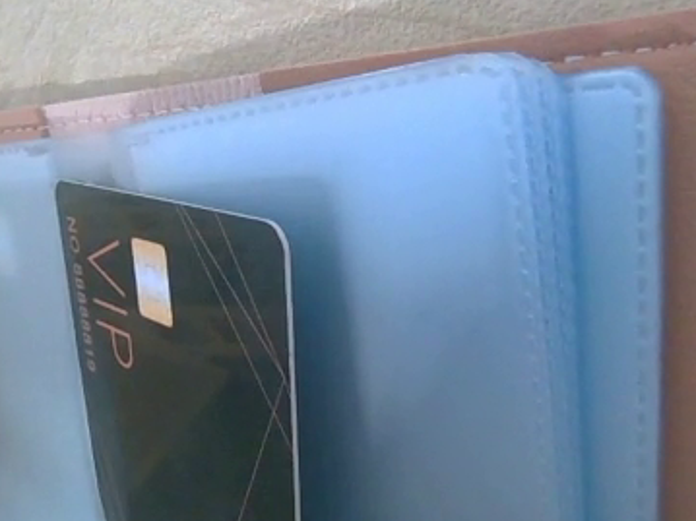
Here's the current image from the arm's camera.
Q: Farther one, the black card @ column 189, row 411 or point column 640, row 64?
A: It would be the black card @ column 189, row 411.
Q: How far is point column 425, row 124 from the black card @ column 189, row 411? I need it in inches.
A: I get 1.9 inches.
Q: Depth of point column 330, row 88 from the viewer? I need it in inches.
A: 3.4 inches from the camera.
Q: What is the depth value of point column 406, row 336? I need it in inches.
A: Roughly 3.4 inches.
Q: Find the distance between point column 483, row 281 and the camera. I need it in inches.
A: About 3.1 inches.
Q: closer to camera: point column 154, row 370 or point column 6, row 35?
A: Point column 154, row 370.
